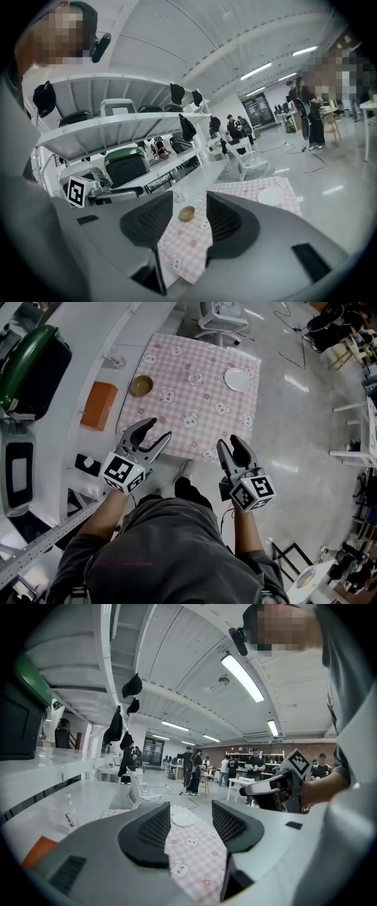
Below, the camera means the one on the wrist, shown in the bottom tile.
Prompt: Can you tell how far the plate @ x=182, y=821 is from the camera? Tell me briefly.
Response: About 0.57 metres.

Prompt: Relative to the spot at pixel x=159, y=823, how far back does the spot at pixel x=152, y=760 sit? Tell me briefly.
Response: 4.87 metres farther.

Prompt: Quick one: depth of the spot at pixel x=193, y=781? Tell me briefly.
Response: Somewhere near 2.67 metres.

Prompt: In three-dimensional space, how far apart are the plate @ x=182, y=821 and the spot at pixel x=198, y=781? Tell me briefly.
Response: 2.18 metres

